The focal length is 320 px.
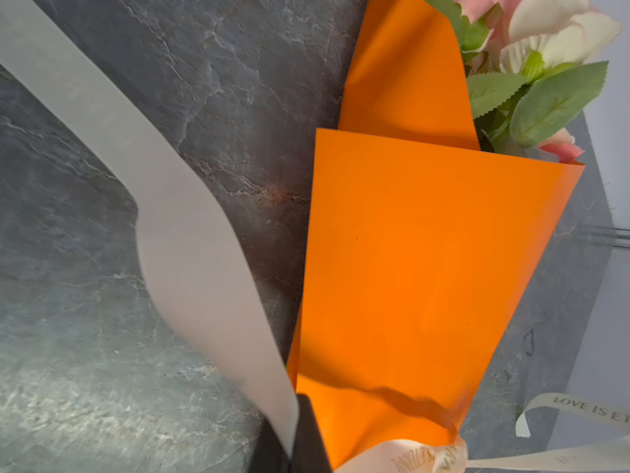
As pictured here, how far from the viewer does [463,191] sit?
0.178 meters

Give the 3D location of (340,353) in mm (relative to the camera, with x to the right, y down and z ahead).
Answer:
(13, 62, 184)

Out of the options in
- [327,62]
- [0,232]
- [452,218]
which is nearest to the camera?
[0,232]

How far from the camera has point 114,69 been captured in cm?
13.3

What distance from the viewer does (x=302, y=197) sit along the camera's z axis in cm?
20.6

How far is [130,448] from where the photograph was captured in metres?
0.158

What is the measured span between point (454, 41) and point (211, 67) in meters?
0.136

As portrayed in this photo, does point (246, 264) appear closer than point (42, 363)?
No

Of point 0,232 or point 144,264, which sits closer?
point 0,232

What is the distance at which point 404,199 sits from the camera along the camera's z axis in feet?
0.565

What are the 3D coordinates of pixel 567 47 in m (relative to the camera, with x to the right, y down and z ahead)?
(0.158, -0.112, 0.220)

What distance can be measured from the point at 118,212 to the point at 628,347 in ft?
2.683

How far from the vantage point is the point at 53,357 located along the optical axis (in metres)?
0.132

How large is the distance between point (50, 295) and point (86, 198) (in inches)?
1.68

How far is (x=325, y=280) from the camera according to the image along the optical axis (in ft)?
0.567

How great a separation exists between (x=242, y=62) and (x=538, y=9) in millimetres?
196

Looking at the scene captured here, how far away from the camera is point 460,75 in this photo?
193mm

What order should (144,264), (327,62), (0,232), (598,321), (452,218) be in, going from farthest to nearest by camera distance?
(598,321)
(327,62)
(452,218)
(144,264)
(0,232)

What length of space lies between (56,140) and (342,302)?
0.499ft

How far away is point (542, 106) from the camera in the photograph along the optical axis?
235 mm

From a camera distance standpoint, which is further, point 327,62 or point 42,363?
point 327,62

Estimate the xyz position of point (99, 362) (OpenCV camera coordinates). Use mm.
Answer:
(-104, 57, 144)

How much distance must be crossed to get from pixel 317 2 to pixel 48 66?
149 millimetres
